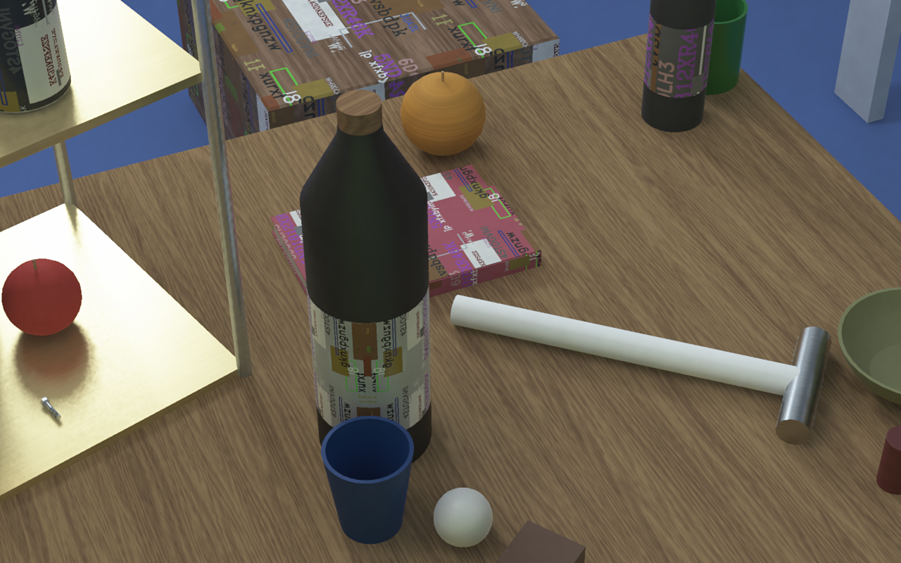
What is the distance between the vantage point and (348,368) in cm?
119.4

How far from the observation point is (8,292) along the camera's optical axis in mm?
1340

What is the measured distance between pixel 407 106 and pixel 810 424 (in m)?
0.49

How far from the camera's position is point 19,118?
3.655 ft

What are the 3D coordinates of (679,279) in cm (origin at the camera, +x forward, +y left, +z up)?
(143.4, -19.7, 0.2)

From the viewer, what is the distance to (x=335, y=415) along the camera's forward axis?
1.24 m

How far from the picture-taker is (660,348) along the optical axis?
1333 millimetres

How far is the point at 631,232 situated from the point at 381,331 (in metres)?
0.38

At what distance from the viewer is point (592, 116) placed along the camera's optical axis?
1.62 meters

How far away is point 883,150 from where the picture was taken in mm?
3066

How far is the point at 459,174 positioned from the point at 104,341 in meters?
0.36

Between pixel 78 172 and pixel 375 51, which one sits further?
pixel 78 172

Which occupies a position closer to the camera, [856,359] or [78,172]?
[856,359]

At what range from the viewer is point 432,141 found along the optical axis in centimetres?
153.2

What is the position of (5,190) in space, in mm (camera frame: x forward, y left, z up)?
(2991, 798, 164)

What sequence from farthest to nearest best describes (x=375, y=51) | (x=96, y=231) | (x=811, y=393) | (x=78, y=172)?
(x=78, y=172), (x=375, y=51), (x=96, y=231), (x=811, y=393)

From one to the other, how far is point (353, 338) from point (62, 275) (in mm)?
304
